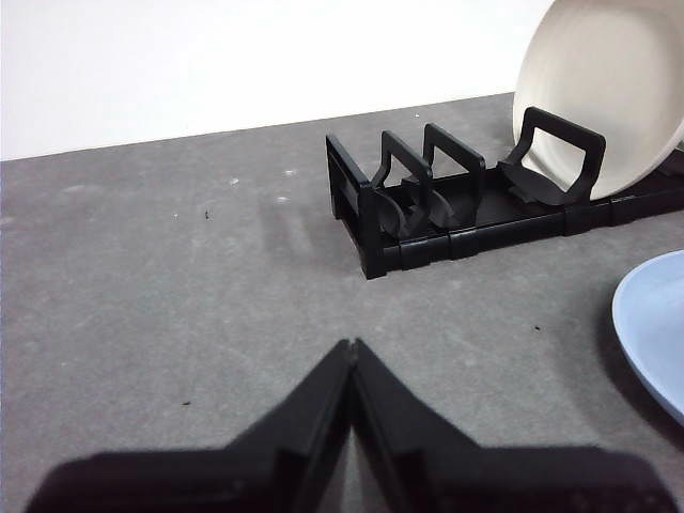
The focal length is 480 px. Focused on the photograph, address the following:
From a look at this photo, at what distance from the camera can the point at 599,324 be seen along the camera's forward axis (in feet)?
1.024

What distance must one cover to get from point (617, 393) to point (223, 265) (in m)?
0.295

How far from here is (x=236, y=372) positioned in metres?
0.300

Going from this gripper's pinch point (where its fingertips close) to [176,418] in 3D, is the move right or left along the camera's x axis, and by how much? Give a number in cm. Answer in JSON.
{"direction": "left", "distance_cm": 9.8}

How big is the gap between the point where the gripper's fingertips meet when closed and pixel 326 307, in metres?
0.225

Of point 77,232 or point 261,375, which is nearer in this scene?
point 261,375

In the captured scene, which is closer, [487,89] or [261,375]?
[261,375]

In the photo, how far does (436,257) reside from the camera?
0.383 m

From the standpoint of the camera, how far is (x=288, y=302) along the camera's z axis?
35.6 centimetres

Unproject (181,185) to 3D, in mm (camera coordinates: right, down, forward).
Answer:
(-194, -82, 558)

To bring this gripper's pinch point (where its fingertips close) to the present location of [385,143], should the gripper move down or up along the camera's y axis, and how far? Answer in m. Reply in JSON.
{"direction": "up", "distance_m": 0.132}

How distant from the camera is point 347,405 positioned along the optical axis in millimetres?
110

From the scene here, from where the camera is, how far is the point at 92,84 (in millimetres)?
663

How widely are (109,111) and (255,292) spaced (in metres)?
0.471

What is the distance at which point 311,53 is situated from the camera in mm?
698

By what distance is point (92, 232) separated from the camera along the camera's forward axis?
473 mm

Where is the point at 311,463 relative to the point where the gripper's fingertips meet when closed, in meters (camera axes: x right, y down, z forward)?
(-0.007, 0.002, -0.048)

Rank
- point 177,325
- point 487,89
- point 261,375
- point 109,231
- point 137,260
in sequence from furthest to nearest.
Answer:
point 487,89 → point 109,231 → point 137,260 → point 177,325 → point 261,375

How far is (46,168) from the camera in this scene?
644 millimetres

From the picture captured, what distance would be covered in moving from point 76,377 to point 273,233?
0.199m

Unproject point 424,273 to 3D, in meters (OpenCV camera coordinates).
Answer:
(0.058, 0.012, 0.375)

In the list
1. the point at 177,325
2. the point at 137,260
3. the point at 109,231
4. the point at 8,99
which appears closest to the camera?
the point at 177,325

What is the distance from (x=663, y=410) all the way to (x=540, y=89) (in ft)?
1.076

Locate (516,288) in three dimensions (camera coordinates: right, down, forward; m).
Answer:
(0.120, 0.022, 0.350)

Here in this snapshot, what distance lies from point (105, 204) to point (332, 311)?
1.077 ft

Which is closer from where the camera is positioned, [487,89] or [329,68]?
[329,68]

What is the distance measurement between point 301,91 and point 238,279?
0.427m
